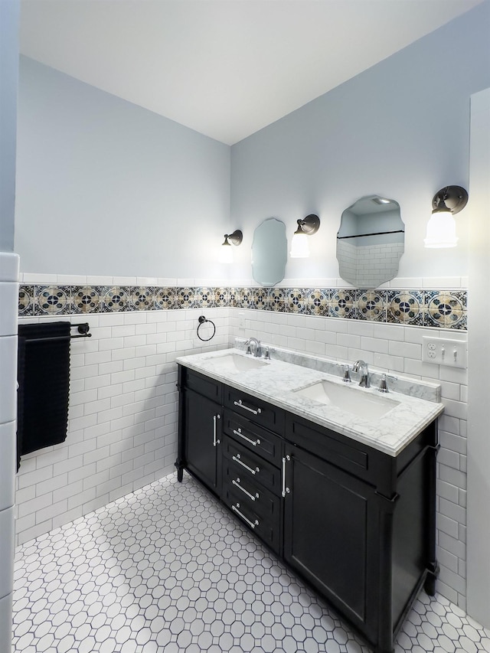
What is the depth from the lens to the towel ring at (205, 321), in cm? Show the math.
Edges: (203, 315), (203, 342)
True size parallel to the image plane ≈ 21.1 cm
Size in pixels = 342 - 315 = 27 px
Focal length ≈ 310 px
Depth = focal length * true size / size in pixels = 310 * 21.1 / 27 = 242.3 cm
